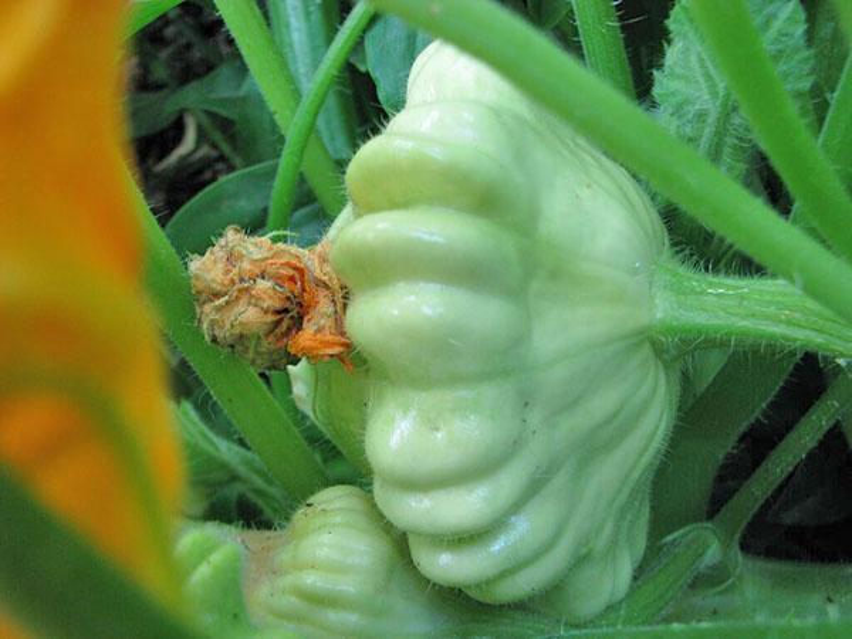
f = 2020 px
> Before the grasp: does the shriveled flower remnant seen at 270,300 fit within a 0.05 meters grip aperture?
yes
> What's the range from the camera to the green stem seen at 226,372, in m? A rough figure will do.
0.37 meters or so.
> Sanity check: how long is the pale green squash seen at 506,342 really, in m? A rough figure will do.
0.10 meters.
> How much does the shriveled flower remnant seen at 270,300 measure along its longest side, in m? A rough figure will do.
Roughly 0.03 meters at its longest.
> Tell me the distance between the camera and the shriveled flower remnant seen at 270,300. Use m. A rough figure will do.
Estimated at 0.35 meters.
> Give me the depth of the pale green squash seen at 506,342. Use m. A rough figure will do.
The pale green squash seen at 506,342 sits about 0.34 meters away.
